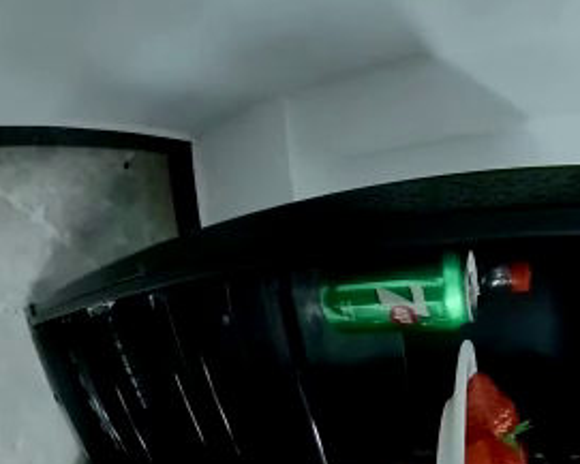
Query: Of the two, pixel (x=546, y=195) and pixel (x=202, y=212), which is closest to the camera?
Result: pixel (x=546, y=195)
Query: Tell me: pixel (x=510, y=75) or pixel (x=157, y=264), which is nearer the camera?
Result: pixel (x=157, y=264)
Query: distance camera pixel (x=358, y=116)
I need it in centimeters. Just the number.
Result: 65.6
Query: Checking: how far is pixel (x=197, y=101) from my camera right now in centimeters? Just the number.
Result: 71.1
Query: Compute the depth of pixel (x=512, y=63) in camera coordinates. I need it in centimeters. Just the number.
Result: 47.6
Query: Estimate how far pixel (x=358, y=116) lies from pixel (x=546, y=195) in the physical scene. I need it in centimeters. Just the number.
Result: 58.4
